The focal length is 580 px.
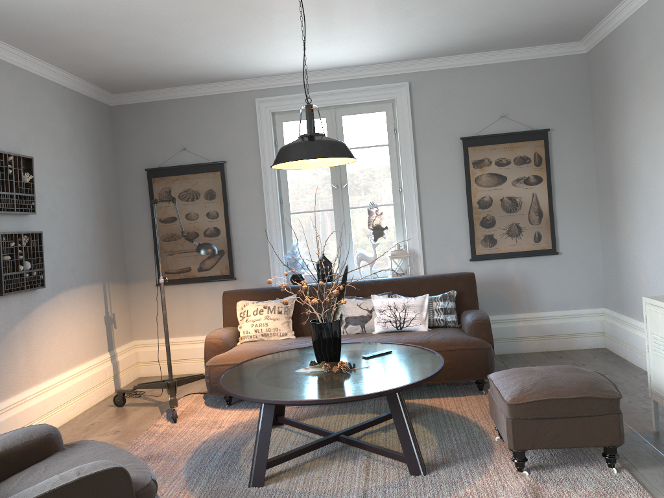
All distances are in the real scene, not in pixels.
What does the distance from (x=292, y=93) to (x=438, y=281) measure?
7.31ft

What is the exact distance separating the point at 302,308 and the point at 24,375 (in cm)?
209

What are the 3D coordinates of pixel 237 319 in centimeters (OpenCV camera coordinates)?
(-81, 63, 488)

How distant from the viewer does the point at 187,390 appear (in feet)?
16.3

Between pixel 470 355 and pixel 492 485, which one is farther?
pixel 470 355

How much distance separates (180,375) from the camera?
18.2ft

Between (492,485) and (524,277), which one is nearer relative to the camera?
(492,485)

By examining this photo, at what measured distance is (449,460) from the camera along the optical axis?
304cm

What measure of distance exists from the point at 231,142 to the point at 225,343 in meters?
2.04

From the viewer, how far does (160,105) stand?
5.53 m

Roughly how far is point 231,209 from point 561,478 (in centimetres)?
374

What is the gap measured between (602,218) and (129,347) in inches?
178

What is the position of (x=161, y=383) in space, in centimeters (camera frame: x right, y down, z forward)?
(-133, 108, 449)

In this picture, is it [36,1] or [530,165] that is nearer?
[36,1]

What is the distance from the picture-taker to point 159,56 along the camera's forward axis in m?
4.48

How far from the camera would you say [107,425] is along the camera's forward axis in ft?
13.7

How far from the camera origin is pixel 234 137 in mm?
5473

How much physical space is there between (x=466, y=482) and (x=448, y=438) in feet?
1.89

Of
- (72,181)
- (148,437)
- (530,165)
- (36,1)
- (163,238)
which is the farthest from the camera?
(163,238)

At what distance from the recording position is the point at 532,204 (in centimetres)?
520

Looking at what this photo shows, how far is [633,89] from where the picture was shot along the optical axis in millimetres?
4287

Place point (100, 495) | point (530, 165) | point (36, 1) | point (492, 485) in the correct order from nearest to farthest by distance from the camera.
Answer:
point (100, 495), point (492, 485), point (36, 1), point (530, 165)

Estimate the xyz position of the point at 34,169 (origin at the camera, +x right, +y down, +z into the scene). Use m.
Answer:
(-2.21, -0.56, 4.27)
